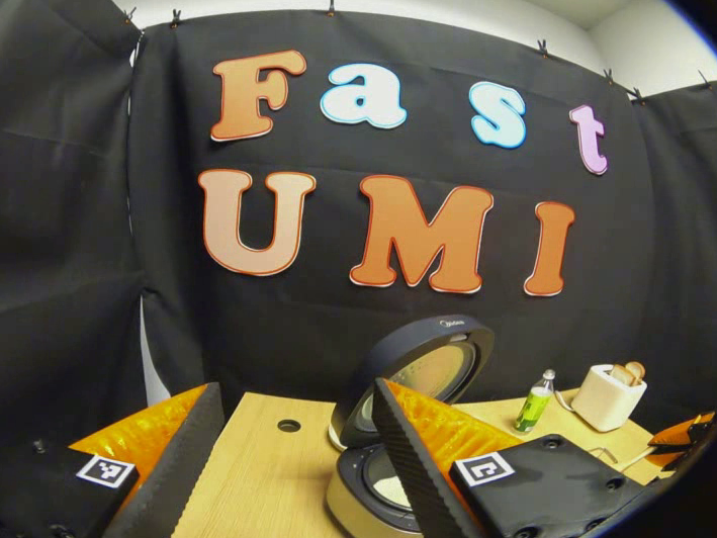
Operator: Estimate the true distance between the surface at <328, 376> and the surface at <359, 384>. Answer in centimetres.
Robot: Straight line: 60 cm.
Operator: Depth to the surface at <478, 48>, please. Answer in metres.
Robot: The camera is 0.75 m from the surface at <478, 48>.
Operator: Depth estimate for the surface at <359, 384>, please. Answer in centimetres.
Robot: Estimated at 35 cm.
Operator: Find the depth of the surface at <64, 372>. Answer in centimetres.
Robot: The depth is 46 cm.
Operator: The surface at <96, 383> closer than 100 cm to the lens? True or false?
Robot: True.
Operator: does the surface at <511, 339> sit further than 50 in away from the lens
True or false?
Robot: False.
